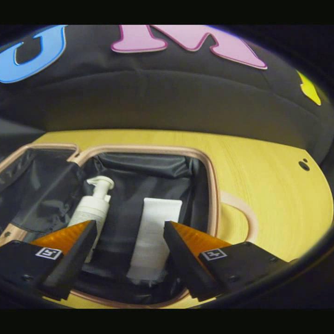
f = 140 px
What's farther from the viewpoint: the point at 230,131 or the point at 226,232? point at 230,131
How far off is the pink suitcase near 146,149 from whoever took this picture (mm)? Leave out the unit. 266
Checking: how far is the point at 138,140 from my camera right now (mm)? Leave out the unit. 378
